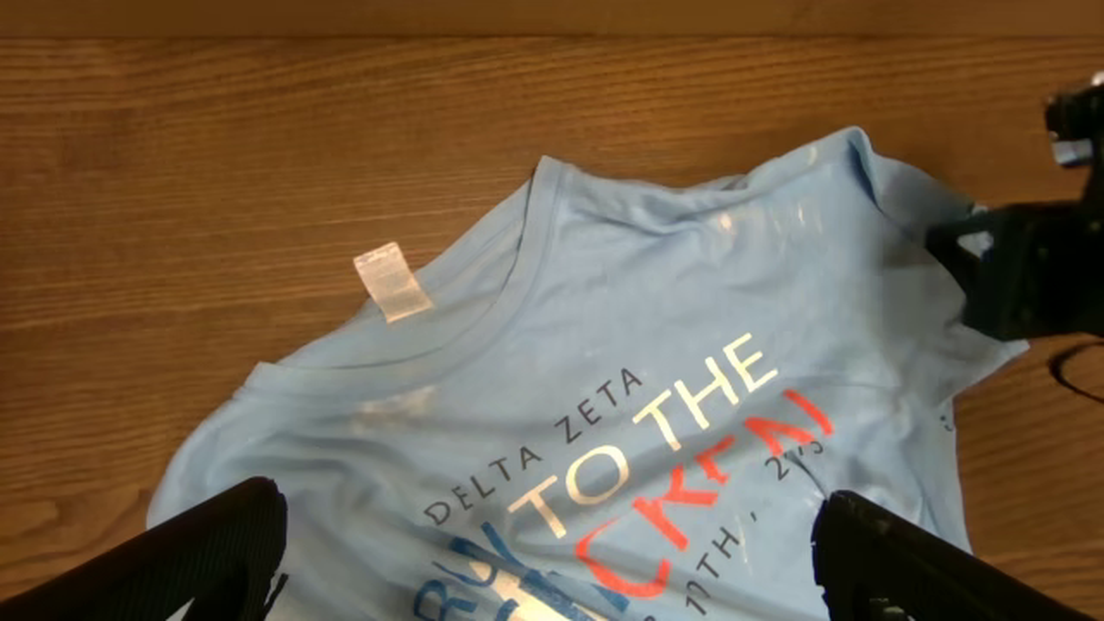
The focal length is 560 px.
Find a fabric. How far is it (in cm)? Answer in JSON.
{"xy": [558, 451], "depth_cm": 31.9}
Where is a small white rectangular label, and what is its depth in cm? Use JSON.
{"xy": [382, 266], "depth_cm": 32.5}
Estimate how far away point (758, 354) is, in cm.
35.2
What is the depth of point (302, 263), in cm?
31.8
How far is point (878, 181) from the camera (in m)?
0.391
